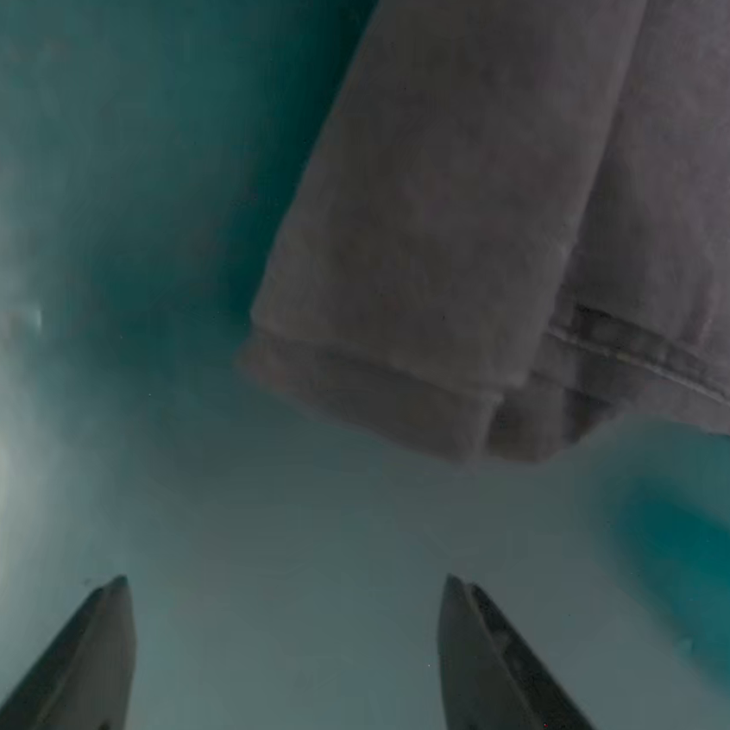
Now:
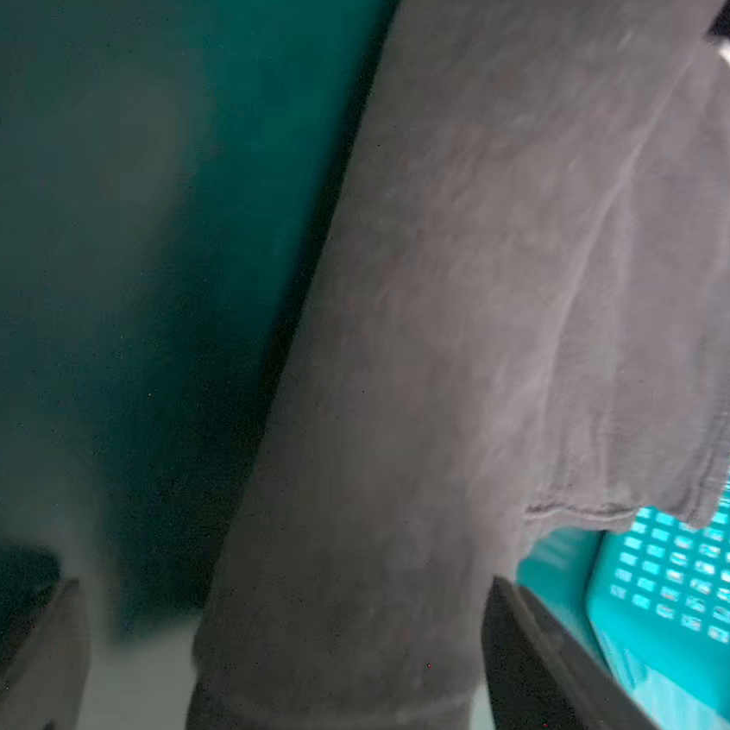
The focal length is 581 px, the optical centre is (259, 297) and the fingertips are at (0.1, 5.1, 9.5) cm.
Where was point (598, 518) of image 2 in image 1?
out of view
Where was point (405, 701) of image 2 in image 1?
[398, 346]
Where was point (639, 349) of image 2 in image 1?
out of view
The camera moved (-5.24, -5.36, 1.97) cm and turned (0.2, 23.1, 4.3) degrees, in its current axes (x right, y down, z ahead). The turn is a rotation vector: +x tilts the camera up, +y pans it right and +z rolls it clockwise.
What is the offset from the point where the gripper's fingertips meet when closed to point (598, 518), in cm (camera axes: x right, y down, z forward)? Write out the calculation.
In image 1: out of view, so can't triangulate
Estimated depth ≈ 23.5 cm
Right of the camera ≈ 13.7 cm
Down from the camera ≈ 8.3 cm
From the fingertips = (right, down, depth) - fingertips = (13.7, 8.3, 23.5) - (0.1, 5.1, 9.5) = (13.6, 3.2, 14.0) cm
If I closed now, would that point be between the fingertips? no
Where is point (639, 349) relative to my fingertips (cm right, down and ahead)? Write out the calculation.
In image 1: out of view, so can't triangulate
Estimated depth ≈ 25.1 cm
Right of the camera = (x - centre x) · depth / focal length = (639 - 259) · 25.1 / 581 = 16.4 cm
Down from the camera = (y - centre y) · depth / focal length = (349 - 297) · 25.1 / 581 = 2.2 cm
From the fingertips = (right, down, depth) - fingertips = (16.4, 2.2, 25.1) - (0.1, 5.1, 9.5) = (16.3, -2.9, 15.6) cm
If I closed now, would that point be between the fingertips? no
